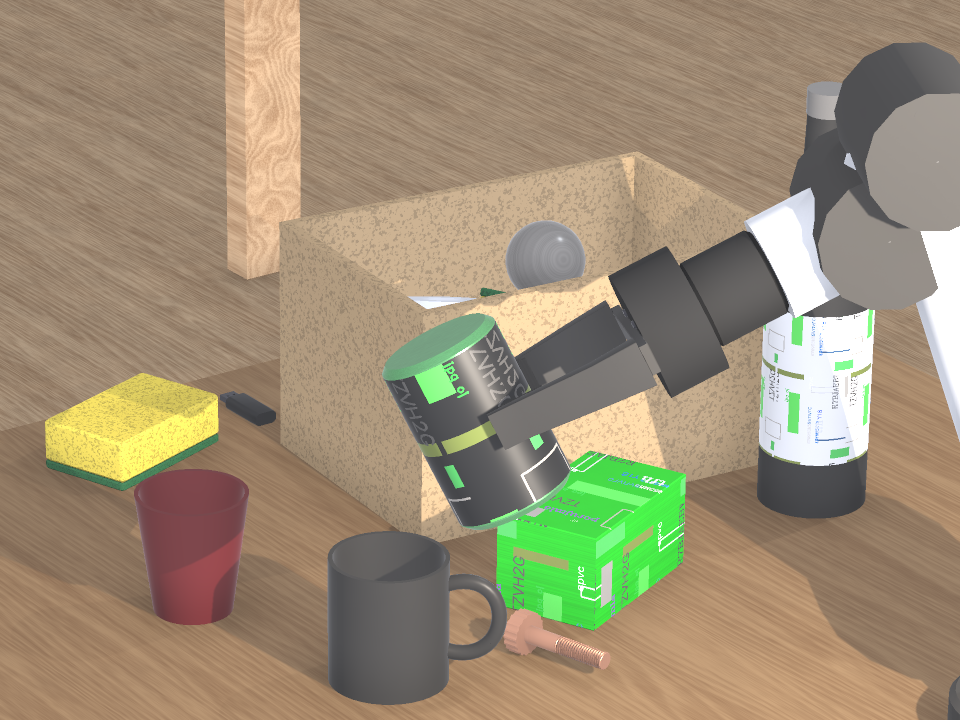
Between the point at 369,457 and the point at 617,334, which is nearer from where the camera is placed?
the point at 617,334

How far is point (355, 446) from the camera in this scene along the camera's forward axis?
297.5cm

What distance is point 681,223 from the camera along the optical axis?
122.32 inches

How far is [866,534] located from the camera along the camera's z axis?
294.5cm

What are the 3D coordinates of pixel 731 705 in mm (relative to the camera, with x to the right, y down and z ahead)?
(159, 218, 2706)

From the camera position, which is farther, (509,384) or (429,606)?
(429,606)

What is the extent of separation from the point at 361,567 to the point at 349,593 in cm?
6.2

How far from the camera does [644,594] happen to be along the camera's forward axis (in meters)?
2.853

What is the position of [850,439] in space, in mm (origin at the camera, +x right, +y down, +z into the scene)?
(255, 55, 2953)

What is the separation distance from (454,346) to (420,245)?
1.927 ft

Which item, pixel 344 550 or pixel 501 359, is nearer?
pixel 501 359

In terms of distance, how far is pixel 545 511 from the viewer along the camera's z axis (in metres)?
2.814

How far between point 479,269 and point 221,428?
21.9 cm

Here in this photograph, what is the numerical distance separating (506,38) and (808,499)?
3179 mm

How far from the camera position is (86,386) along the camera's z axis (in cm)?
490.4

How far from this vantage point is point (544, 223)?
3023 mm

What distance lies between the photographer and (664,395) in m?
2.985
